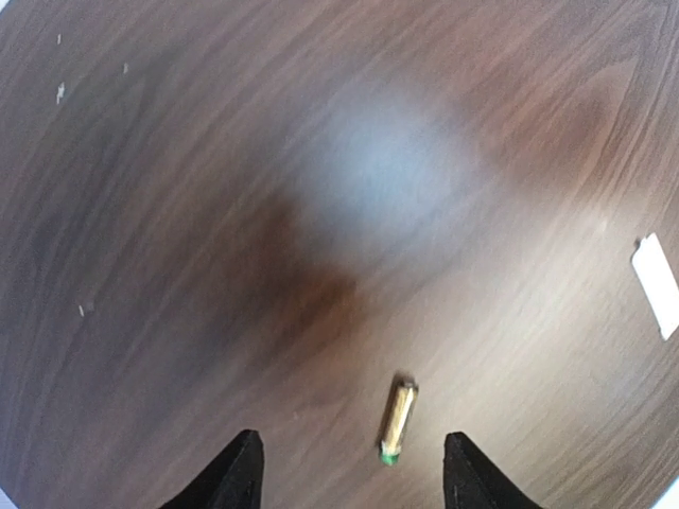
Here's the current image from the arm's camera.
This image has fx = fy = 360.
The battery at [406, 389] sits 78 millimetres from the gripper's fingertips.
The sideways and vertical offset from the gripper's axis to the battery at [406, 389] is 27 millimetres right and 37 millimetres down.
